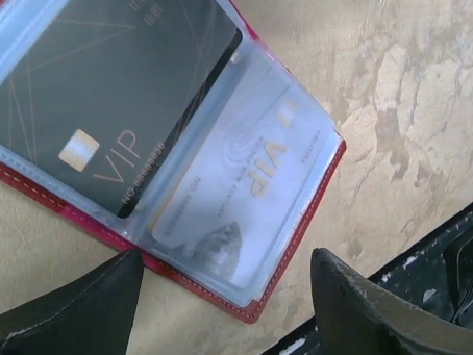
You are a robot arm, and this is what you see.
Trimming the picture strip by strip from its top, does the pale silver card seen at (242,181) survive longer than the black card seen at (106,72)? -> yes
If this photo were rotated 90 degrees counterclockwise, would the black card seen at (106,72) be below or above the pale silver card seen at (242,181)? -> below
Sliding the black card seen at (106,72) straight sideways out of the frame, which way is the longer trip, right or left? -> right
